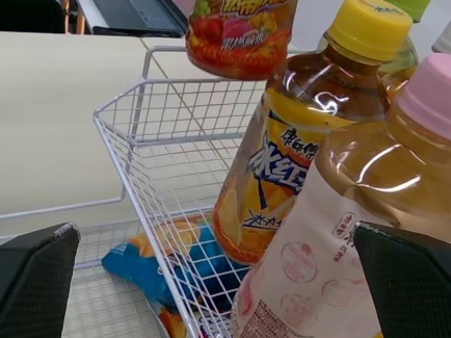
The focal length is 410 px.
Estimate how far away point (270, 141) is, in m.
0.208
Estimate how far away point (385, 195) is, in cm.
14.0
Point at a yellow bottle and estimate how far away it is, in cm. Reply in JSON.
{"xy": [323, 91], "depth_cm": 18.9}
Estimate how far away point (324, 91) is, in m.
0.189
